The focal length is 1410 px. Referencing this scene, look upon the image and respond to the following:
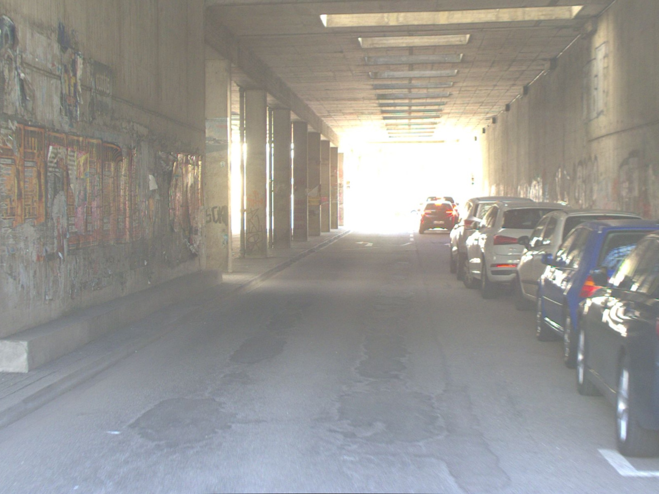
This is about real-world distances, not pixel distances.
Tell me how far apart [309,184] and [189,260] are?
2777cm

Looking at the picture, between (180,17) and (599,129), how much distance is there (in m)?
11.2

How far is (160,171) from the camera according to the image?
18.8 m

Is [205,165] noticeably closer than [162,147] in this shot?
No

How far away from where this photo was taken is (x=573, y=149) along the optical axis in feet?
110

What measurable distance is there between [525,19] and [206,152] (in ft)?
25.8

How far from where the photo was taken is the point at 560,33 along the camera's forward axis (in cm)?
2959

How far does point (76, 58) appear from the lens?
1405 centimetres

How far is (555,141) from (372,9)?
14405mm

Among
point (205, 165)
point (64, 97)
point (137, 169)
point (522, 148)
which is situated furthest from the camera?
point (522, 148)

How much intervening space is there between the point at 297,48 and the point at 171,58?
1139 cm

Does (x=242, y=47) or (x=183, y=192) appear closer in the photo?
(x=183, y=192)

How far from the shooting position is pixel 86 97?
1450 centimetres

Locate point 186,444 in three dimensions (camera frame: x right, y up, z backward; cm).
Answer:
(-94, -129, -926)

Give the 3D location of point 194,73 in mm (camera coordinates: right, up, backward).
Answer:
(-2095, 2686, -21890)

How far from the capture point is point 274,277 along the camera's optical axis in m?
27.5

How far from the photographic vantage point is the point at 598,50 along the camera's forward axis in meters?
28.9

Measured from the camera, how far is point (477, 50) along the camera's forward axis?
1268 inches

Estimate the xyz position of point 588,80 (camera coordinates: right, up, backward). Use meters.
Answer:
(5.61, 3.60, -30.62)

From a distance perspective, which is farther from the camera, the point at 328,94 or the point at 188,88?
the point at 328,94

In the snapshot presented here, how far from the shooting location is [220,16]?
24.7 m

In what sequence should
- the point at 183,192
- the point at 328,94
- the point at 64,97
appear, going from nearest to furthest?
the point at 64,97 < the point at 183,192 < the point at 328,94

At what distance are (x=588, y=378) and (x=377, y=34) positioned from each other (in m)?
18.0
